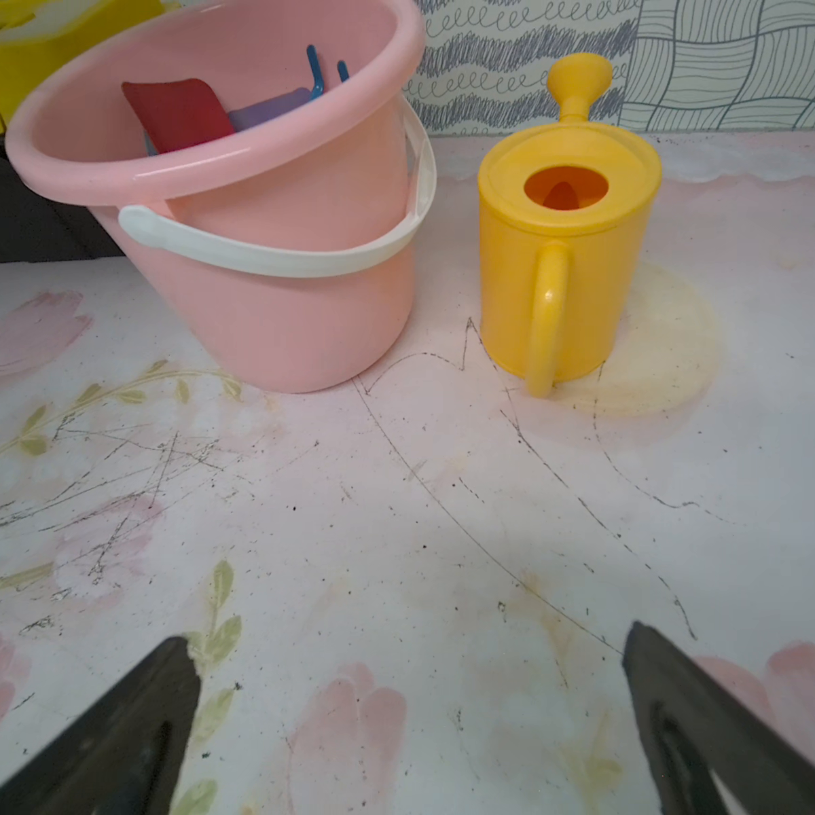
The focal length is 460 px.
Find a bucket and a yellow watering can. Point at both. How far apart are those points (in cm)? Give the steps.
Bucket: pixel (263, 225), depth ~ 20.8 cm
Yellow watering can: pixel (567, 176), depth ~ 25.0 cm
Gap across the image ~ 15.8 cm
Depth gap = 25.0 - 20.8 = 4.2 cm
Straight-line distance = sqrt(gap across the image**2 + depth gap**2) = sqrt(15.8**2 + 4.2**2) = 16.3 cm
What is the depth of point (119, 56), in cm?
28.3
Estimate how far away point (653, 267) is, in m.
0.360
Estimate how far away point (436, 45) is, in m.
0.492
